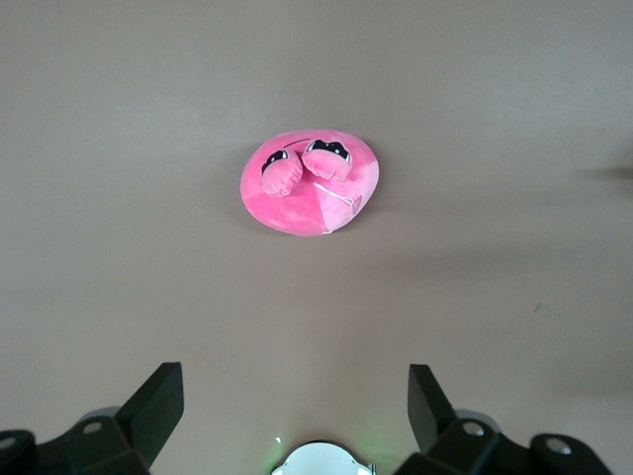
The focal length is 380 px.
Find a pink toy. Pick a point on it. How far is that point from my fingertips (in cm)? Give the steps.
Where the fingertips would meet: pixel (295, 386), depth ≈ 16.4 cm
Pink toy: pixel (310, 183), depth ≈ 46.7 cm
Forward = object depth − fingertip depth = 46.7 − 16.4 = 30.3 cm
Right of the fingertips ≈ -0.1 cm
Down from the fingertips ≈ -13.3 cm
Total distance = √(forward² + right² + down²) = √(30.3² + (-0.1)² + (-13.3)²) = 33.1 cm
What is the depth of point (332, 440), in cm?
71.2
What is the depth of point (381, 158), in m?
0.596
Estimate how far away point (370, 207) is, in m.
0.614
